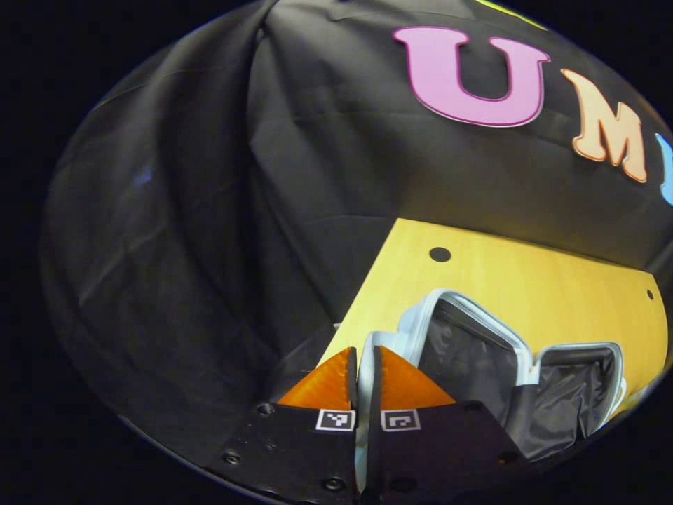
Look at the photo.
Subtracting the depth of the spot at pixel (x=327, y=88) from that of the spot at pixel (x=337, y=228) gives thirty centimetres.
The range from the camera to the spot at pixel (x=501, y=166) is thirty-five centimetres.
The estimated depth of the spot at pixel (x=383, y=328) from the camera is thirty-six centimetres.
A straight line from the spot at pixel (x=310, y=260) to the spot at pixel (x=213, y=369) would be fifty-four centimetres long.
